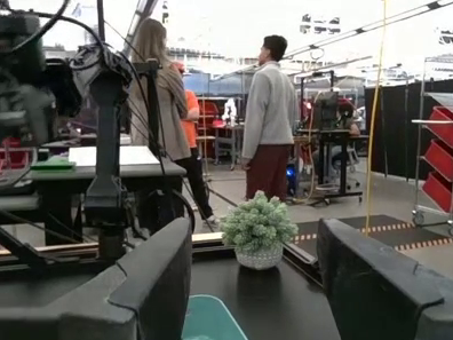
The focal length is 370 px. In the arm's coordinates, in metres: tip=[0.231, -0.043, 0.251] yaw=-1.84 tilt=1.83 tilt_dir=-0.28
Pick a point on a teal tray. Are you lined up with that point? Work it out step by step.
Teal tray: pixel (211, 331)
Where the gripper would land, going straight down: below the picture
Offset right in the picture: about -0.018 m
Offset up in the picture: about 0.347 m
Picture right, in the arm's axes = (cos(yaw), sin(yaw)) = (cos(-1.84), sin(-1.84)) = (-0.266, -0.964)
Picture up, in the arm's axes = (-sin(yaw), cos(yaw)) = (0.964, -0.266)
Move = offset right * picture right + offset up * picture up = -0.018 * (-0.266, -0.964) + 0.347 * (0.964, -0.266) = (0.339, -0.075) m
Goal = tip + move = (0.231, -0.043) + (0.339, -0.075) = (0.570, -0.118) m
Length of the move = sqrt(0.339^2 + (-0.075)^2) = 0.347 m
Lined up (within 0.02 m)? 0.347 >= 0.02, so no
